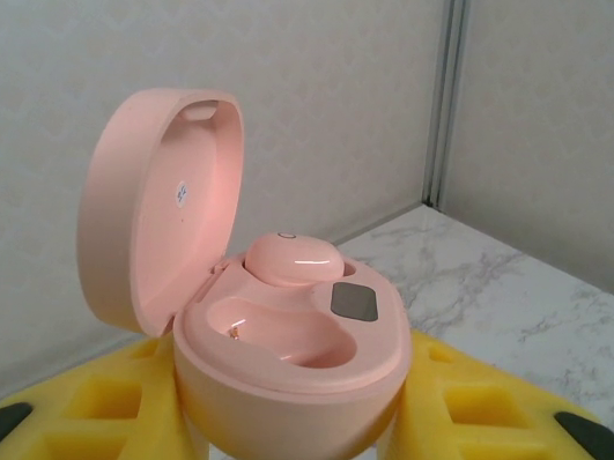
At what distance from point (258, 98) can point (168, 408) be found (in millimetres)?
622

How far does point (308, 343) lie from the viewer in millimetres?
74

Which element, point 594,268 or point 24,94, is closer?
point 24,94

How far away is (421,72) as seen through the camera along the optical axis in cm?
84.6

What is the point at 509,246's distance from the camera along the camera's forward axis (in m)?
0.839

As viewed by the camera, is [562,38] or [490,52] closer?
[562,38]

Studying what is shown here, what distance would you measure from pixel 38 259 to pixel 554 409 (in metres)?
0.606

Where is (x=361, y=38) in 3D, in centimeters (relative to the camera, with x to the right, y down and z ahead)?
(8.7, -30.5, 71.5)

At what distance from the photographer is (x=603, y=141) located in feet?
2.367

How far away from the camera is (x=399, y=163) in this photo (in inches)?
36.30

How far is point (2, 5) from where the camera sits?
1.361ft

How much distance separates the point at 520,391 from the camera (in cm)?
6.7

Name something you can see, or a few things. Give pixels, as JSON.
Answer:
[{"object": "open charging case", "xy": [290, 355]}]

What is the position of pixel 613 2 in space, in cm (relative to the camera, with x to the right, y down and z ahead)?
(43.3, -32.2, 64.4)

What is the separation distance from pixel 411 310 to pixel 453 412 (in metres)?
0.657

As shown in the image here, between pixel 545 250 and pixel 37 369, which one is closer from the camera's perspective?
pixel 37 369

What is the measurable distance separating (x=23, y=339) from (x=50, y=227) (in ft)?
0.541

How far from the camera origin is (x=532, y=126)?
0.802m
